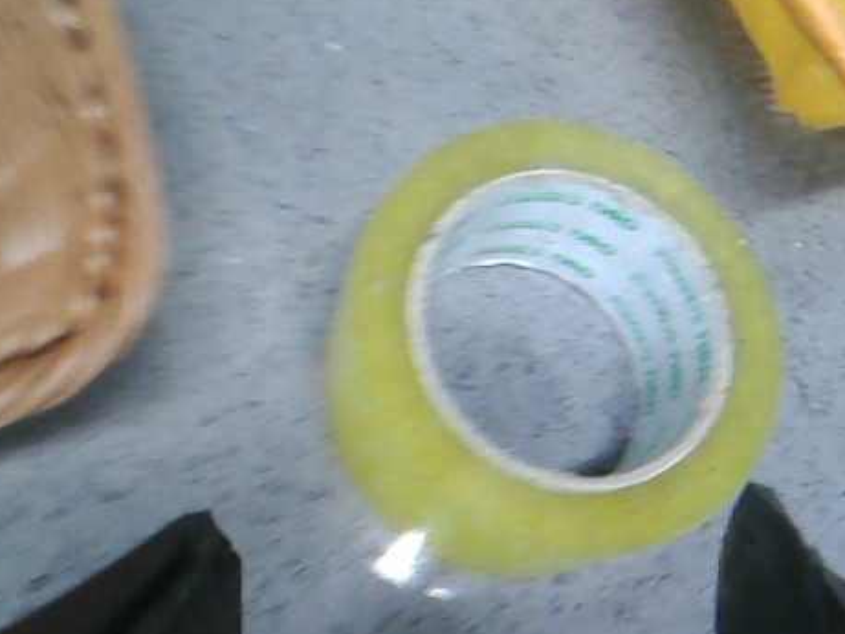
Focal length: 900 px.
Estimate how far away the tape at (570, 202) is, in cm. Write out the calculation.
Actual size ≈ 10.7 cm
Edges: (485, 128), (606, 555)
Size in the image = √((606 − 485)² + (555 − 128)²) = 444 px
Distance from the camera = focal length × actual size ÷ size in the image = 900 × 10.7 ÷ 444 = 21.7 cm
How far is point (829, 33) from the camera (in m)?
0.24
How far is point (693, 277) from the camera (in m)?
0.23
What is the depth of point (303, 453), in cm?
23.4
